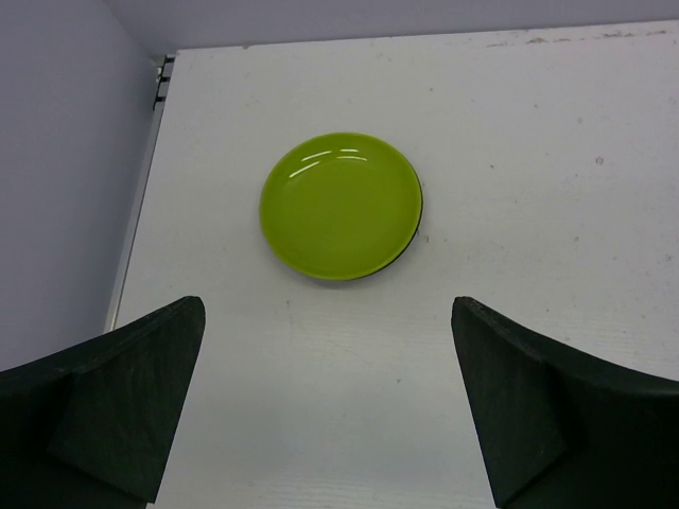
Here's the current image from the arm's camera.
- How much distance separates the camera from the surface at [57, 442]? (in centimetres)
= 7.5
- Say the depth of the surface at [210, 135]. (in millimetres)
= 462
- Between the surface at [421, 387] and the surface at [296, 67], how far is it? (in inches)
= 14.5
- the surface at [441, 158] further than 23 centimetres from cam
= yep
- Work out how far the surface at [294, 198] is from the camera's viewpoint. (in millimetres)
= 407
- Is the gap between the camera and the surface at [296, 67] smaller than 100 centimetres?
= yep
